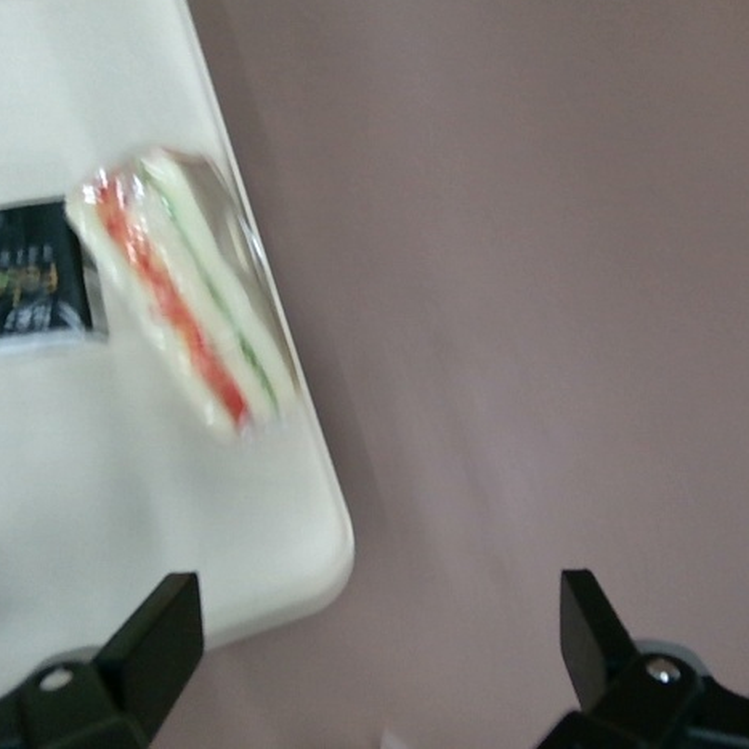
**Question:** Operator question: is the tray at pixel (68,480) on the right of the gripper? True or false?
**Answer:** false

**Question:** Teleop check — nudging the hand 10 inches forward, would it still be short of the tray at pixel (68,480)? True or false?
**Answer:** false

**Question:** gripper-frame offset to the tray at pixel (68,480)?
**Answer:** 7.1 inches to the left; 1.2 inches down; 6.6 inches forward

